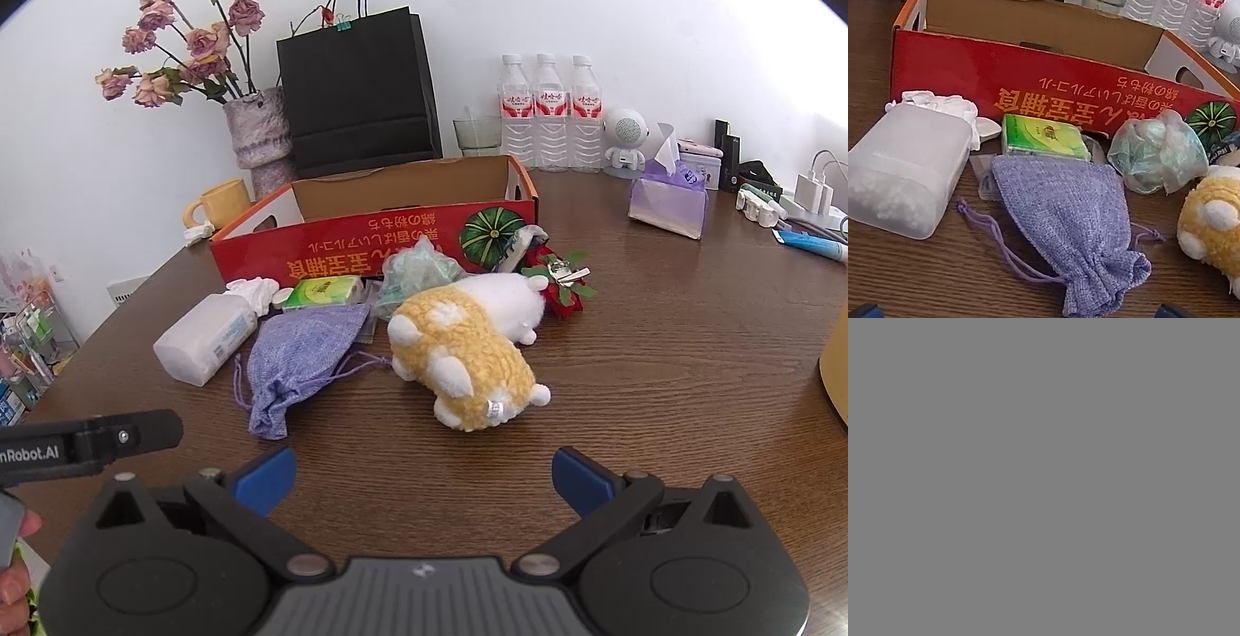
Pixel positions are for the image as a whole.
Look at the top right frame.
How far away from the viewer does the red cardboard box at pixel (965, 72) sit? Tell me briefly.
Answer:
Approximately 32.5 centimeters.
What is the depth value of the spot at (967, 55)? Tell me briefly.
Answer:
31.7 centimeters, roughly.
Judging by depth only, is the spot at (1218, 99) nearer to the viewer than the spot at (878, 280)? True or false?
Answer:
False
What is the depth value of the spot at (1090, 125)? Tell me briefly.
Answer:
Roughly 37.0 centimeters from the viewpoint.
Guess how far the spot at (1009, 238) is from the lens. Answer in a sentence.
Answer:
It's about 26.3 centimeters away.
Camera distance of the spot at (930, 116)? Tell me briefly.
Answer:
Close to 27.8 centimeters.
